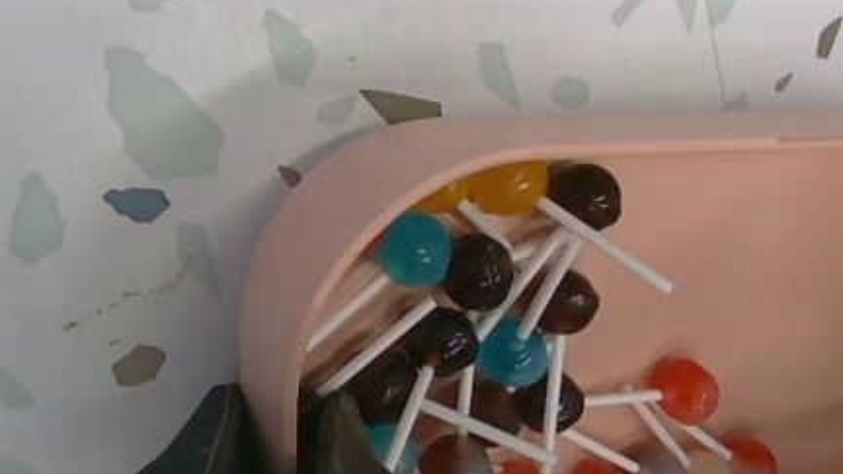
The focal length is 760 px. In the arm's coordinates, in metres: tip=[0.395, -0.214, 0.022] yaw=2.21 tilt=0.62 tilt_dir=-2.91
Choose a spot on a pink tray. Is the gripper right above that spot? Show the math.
Pink tray: pixel (293, 254)
Spot straight below the gripper: (272, 386)
Gap right in the picture ≈ -0.003 m
Gap up in the picture ≈ 0.035 m
Picture right, in the arm's axes = (cos(yaw), sin(yaw)) = (cos(2.21), sin(2.21)) = (-0.597, 0.803)
Picture up, in the arm's axes = (-sin(yaw), cos(yaw)) = (-0.803, -0.597)
Move = gap right · picture right + gap up · picture up = -0.003 · (-0.597, 0.803) + 0.035 · (-0.803, -0.597) = (-0.026, -0.023) m
Goal = tip + move = (0.395, -0.214) + (-0.026, -0.023) = (0.369, -0.237) m
Distance to move = √((-0.026)² + (-0.023)²) = 0.035 m
Lined up (within 0.02 m)? 0.035 ≥ 0.02, so no
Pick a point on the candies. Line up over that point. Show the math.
Candies: pixel (508, 371)
Spot straight below the gripper: (272, 386)
Gap right in the picture ≈ 0.045 m
Gap up in the picture ≈ 0.005 m
Picture right, in the arm's axes = (cos(yaw), sin(yaw)) = (cos(2.21), sin(2.21)) = (-0.597, 0.803)
Picture up, in the arm's axes = (-sin(yaw), cos(yaw)) = (-0.803, -0.597)
Move = gap right · picture right + gap up · picture up = 0.045 · (-0.597, 0.803) + 0.005 · (-0.803, -0.597) = (-0.031, 0.033) m
Goal = tip + move = (0.395, -0.214) + (-0.031, 0.033) = (0.364, -0.181) m
Distance to move = √((-0.031)² + 0.033²) = 0.045 m
Lined up to begin with (within 0.02 m)? 0.045 ≥ 0.02, so no
